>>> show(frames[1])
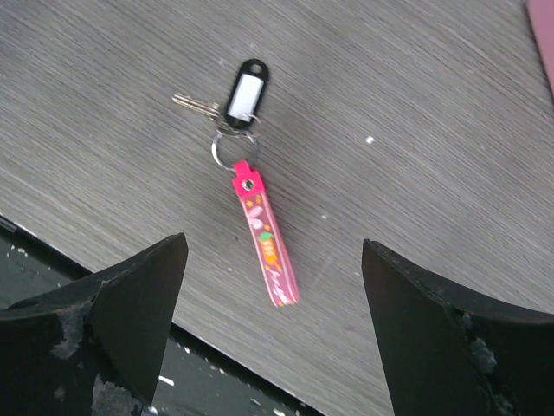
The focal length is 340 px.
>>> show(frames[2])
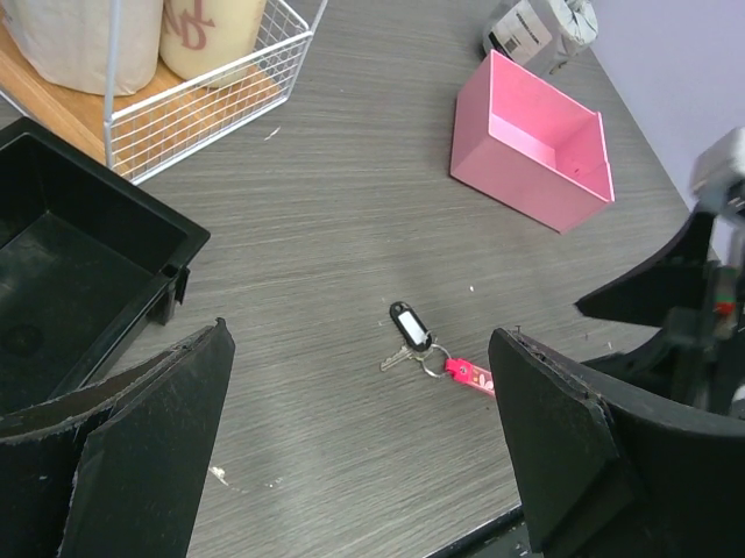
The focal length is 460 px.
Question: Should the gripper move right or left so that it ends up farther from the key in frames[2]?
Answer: left

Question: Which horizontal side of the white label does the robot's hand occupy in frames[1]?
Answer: right

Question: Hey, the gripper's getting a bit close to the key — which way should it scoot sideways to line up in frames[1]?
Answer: left

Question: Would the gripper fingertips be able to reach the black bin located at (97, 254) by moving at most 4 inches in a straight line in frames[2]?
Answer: no

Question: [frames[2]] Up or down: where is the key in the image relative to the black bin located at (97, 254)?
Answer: down

